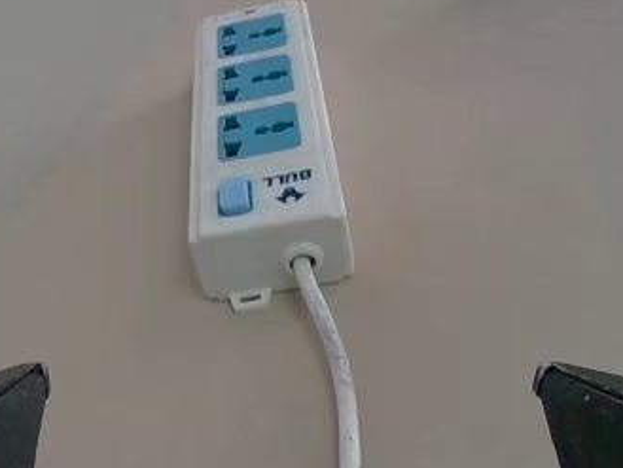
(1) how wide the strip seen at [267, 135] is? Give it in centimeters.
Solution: 5 cm
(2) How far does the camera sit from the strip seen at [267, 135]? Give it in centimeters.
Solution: 28 cm
